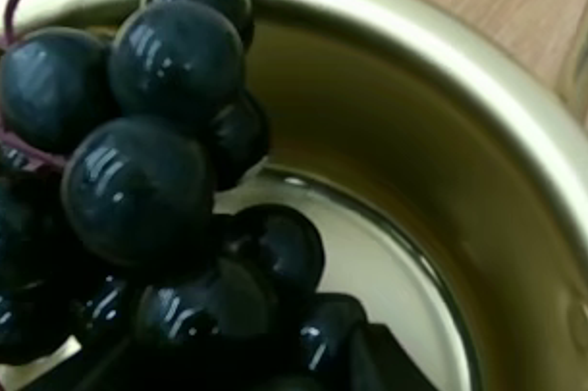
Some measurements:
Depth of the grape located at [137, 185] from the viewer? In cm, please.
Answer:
9.7 cm
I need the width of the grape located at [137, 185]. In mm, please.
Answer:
20 mm
